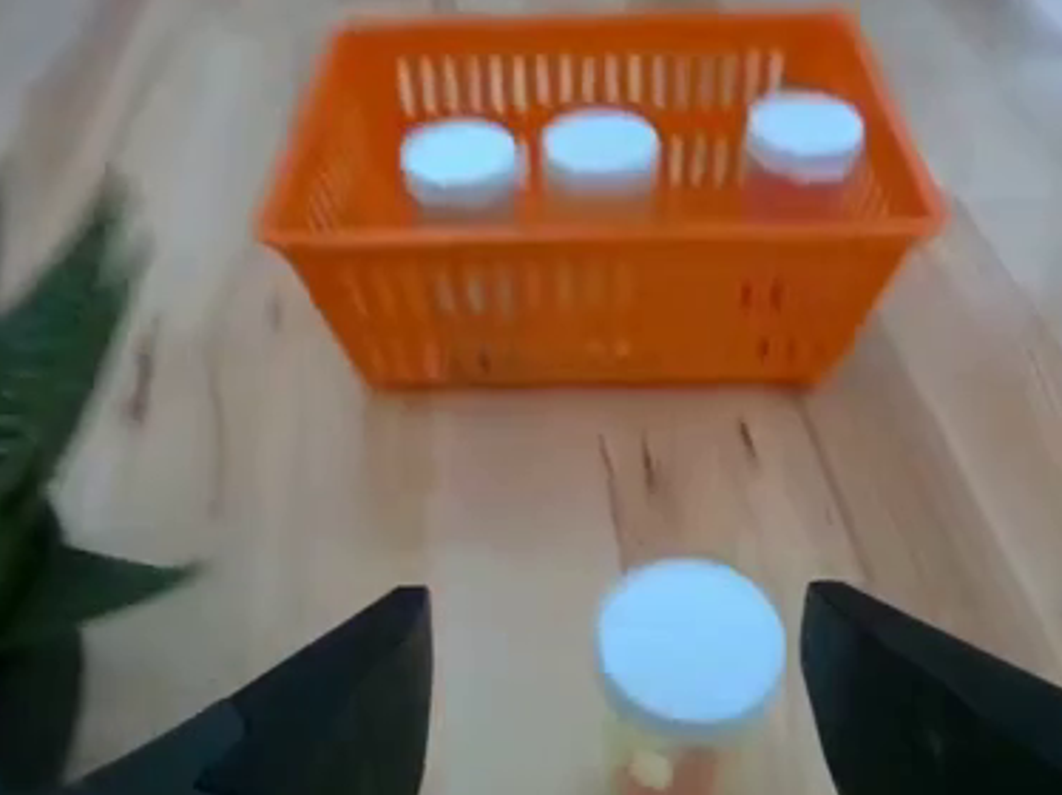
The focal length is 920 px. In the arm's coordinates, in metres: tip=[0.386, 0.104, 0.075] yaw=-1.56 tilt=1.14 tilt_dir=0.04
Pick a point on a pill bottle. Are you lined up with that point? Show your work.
Pill bottle: at (691, 626)
Where the gripper would land if lowered vertically: (629, 708)
Gap right in the picture ≈ 0.009 m
Gap up in the picture ≈ 0.012 m
Picture right, in the arm's axes = (cos(yaw), sin(yaw)) = (cos(-1.56), sin(-1.56)) = (0.011, -1.000)
Picture up, in the arm's axes = (-sin(yaw), cos(yaw)) = (1.000, 0.011)
Move = gap right × picture right + gap up × picture up = 0.009 × (0.011, -1.000) + 0.012 × (1.000, 0.011) = (0.012, -0.009) m
Target = tip + move = (0.386, 0.104) + (0.012, -0.009) = (0.398, 0.095) m
Length of the move = √(0.012² + (-0.009)²) = 0.015 m
Lined up (within 0.02 m)? 0.015 < 0.02, so yes
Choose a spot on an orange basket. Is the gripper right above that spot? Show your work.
Orange basket: at (697, 296)
Where the gripper would land if lowered vertically: (629, 708)
Gap right in the picture ≈ 0.023 m
Gap up in the picture ≈ 0.117 m
Picture right, in the arm's axes = (cos(yaw), sin(yaw)) = (cos(-1.56), sin(-1.56)) = (0.011, -1.000)
Picture up, in the arm's axes = (-sin(yaw), cos(yaw)) = (1.000, 0.011)
Move = gap right × picture right + gap up × picture up = 0.023 × (0.011, -1.000) + 0.117 × (1.000, 0.011) = (0.117, -0.022) m
Target = tip + move = (0.386, 0.104) + (0.117, -0.022) = (0.503, 0.082) m
Length of the move = √(0.117² + (-0.022)²) = 0.119 m
Lined up (within 0.02 m)? 0.119 ≥ 0.02, so no
